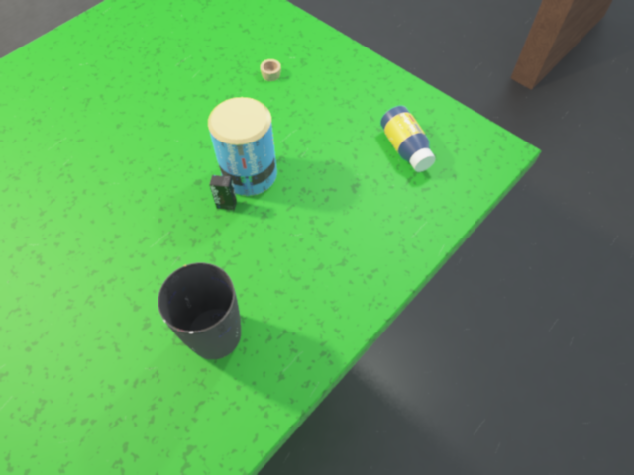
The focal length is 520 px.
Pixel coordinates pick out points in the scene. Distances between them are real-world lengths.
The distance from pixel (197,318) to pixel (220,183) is 164 mm.
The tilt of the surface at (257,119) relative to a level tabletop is 0 degrees.
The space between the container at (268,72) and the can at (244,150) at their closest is 142 mm.
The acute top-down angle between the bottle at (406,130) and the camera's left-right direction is 67 degrees.
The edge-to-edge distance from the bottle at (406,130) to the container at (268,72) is 183 mm.
